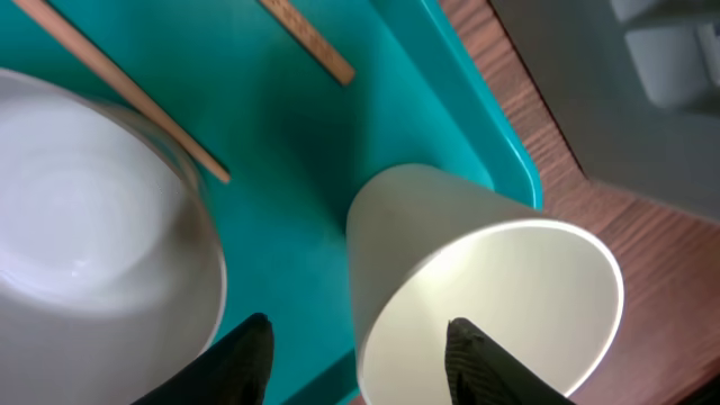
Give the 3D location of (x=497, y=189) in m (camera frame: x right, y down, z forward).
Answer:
(0.067, -0.007, 0.179)

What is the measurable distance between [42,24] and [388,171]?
13.2 cm

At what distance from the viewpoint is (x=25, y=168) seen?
13.5cm

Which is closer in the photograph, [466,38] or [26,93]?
[26,93]

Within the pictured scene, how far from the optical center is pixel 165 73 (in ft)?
0.44

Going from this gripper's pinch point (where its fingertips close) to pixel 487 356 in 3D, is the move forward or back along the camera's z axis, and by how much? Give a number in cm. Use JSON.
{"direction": "back", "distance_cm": 2.5}

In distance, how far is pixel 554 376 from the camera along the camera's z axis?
0.379 ft

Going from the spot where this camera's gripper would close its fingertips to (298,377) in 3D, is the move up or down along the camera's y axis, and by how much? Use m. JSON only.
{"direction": "down", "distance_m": 0.064}

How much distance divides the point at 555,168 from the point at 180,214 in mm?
178

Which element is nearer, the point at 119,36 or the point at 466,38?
the point at 119,36

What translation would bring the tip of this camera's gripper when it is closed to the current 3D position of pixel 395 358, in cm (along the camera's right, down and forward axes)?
(1.2, 1.6, 2.3)

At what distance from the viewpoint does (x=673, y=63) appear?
0.10 meters

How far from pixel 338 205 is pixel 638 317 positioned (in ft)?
0.73

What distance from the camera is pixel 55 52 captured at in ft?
0.41

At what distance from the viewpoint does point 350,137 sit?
0.16m

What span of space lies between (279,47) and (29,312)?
14.7 cm

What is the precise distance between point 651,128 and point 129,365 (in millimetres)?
213

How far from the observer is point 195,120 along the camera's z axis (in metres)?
0.14

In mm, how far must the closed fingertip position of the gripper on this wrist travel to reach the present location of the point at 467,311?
69

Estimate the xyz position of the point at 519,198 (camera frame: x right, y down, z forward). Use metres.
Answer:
(0.075, -0.003, 0.174)

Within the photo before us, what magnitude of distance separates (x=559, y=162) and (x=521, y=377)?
0.493ft

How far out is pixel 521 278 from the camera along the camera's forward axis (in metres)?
0.13

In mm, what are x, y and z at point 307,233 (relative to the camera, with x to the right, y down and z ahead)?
(-25, 14, 170)

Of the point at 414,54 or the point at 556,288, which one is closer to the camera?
the point at 556,288

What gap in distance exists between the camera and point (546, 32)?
13.5 cm
